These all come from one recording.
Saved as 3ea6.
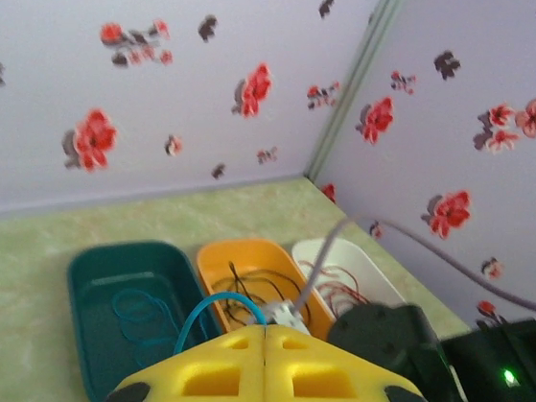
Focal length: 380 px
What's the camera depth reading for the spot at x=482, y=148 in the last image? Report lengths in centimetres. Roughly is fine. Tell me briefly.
I'd estimate 75cm.

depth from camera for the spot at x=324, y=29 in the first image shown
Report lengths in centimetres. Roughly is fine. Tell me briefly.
That's 80cm.

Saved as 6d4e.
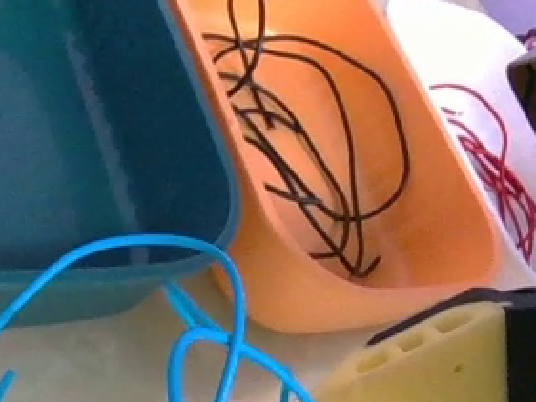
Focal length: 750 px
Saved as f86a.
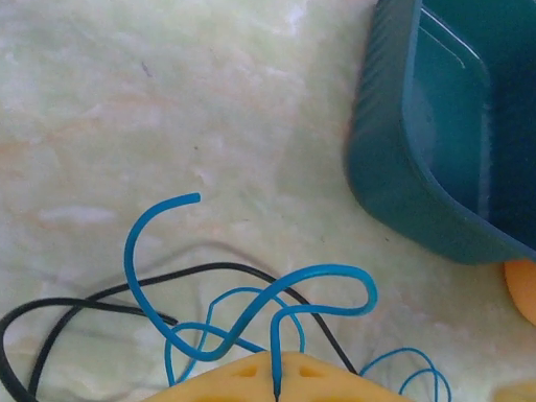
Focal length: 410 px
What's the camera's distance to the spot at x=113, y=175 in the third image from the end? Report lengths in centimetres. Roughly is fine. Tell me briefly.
Looks like 70cm.

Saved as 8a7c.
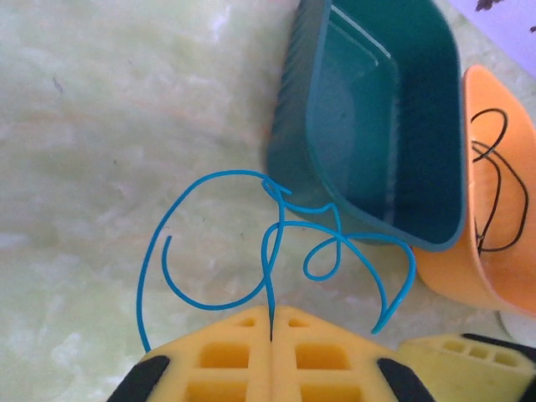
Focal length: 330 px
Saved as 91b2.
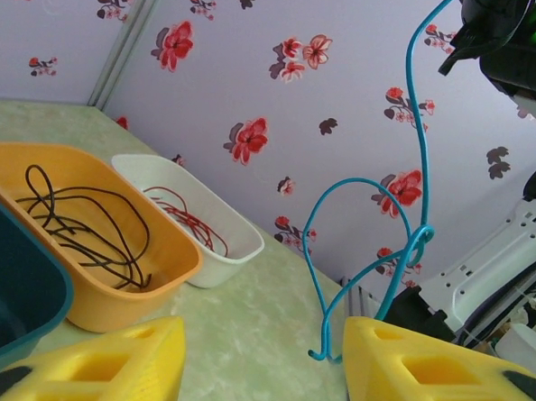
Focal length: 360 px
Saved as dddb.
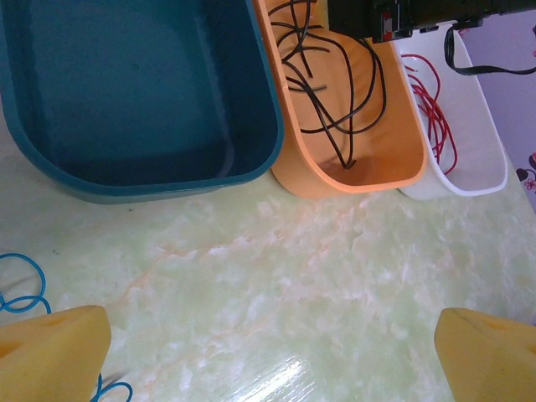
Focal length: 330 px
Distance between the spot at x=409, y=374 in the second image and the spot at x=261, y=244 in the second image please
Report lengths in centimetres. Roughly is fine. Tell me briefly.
It comes to 14cm.

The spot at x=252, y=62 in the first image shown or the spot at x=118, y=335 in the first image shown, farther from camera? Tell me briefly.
I'd go with the spot at x=252, y=62 in the first image shown.

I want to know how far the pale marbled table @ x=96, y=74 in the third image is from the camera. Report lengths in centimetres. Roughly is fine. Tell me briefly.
I'd say 21cm.

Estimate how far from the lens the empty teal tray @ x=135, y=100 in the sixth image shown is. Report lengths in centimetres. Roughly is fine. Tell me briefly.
Around 26cm.

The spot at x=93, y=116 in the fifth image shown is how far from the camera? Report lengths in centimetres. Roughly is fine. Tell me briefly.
That's 76cm.

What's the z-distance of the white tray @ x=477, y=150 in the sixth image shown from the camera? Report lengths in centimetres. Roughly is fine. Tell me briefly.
43cm, roughly.

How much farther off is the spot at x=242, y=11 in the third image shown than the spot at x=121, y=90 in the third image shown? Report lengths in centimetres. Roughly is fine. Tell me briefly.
6cm, approximately.

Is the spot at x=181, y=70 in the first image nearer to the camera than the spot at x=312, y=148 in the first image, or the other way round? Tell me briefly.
It looks like the spot at x=181, y=70 in the first image is nearer.

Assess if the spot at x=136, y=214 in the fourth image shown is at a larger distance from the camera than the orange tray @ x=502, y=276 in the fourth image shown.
No.

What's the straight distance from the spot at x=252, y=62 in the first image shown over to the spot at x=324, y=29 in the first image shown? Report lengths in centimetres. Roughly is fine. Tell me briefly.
Around 18cm.

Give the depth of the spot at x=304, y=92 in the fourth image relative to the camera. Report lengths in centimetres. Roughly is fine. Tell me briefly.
It's about 20cm away.

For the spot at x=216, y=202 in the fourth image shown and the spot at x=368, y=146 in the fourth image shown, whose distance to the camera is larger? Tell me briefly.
I'd go with the spot at x=368, y=146 in the fourth image shown.

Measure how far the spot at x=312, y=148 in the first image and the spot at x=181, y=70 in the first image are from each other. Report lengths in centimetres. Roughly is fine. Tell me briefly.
Best guess: 47cm.

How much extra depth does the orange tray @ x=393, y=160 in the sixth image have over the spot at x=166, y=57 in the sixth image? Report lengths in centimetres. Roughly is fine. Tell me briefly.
7cm farther.

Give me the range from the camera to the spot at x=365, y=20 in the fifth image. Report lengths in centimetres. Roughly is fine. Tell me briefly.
Depth: 73cm.

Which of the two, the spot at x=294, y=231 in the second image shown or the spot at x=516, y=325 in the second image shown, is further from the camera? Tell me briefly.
The spot at x=294, y=231 in the second image shown is the farther one.

